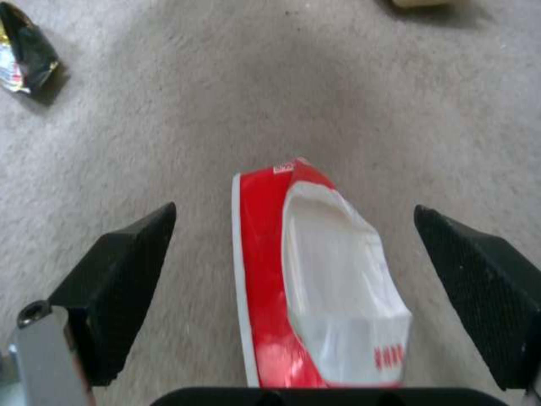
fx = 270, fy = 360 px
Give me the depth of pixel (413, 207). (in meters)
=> Depth: 0.192 m.
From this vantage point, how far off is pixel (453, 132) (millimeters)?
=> About 216 mm from the camera.
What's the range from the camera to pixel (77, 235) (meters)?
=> About 0.205 m.
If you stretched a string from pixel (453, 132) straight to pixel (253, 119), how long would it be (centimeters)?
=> Roughly 16.1 cm in a straight line.
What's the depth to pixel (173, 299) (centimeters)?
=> The depth is 17.9 cm.
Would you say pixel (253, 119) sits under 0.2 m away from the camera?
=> No
